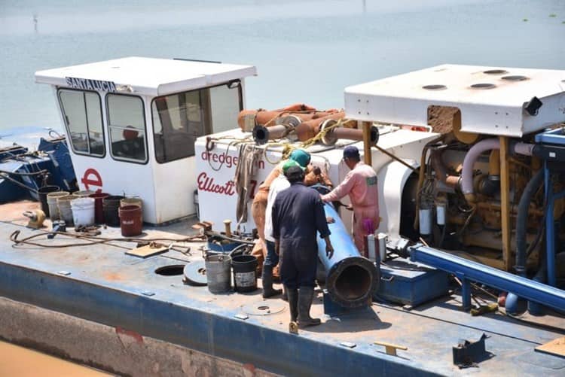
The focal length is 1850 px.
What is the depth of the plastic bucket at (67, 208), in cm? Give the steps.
Opposite edges: (71, 194), (67, 225)
Real size ≈ 32.2 cm
Size in the image = √((71 - 67)² + (225 - 194)²) = 31 px
Depth = focal length · real size / size in the image = 1850 · 32.2 / 31 = 1921.6 cm
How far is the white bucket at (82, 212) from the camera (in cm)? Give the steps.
Opposite edges: (82, 197), (82, 227)
Real size ≈ 30.1 cm
Size in the image = 227 - 197 = 30 px
Depth = focal length · real size / size in the image = 1850 · 30.1 / 30 = 1856.2 cm
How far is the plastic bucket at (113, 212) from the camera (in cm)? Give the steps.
Opposite edges: (113, 195), (109, 226)
Real size ≈ 31.3 cm
Size in the image = √((113 - 109)² + (226 - 195)²) = 31 px
Depth = focal length · real size / size in the image = 1850 · 31.3 / 31 = 1867.9 cm
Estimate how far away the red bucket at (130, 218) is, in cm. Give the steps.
Opposite edges: (130, 204), (130, 236)
Real size ≈ 31.4 cm
Size in the image = 236 - 204 = 32 px
Depth = focal length · real size / size in the image = 1850 · 31.4 / 32 = 1815.3 cm
